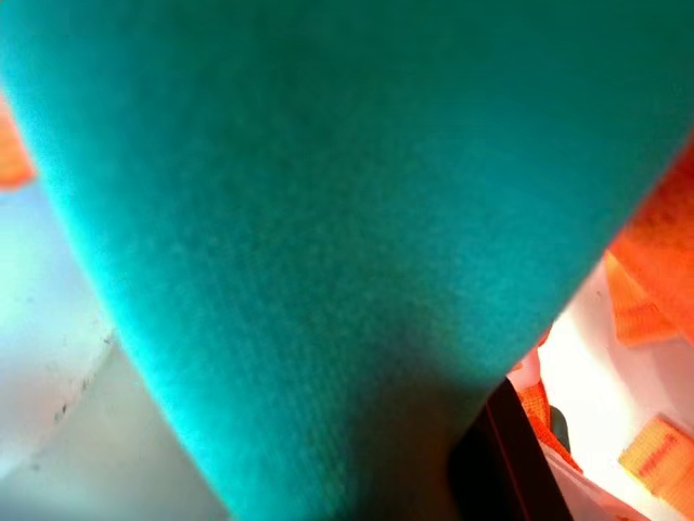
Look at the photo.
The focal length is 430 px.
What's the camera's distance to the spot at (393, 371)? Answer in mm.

57 mm

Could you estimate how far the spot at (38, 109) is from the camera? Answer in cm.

4.5 cm

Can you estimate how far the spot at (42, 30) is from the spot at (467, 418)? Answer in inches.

2.8 in

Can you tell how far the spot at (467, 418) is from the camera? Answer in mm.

65 mm

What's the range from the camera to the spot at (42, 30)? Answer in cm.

4.2 cm

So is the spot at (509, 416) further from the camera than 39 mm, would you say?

Yes

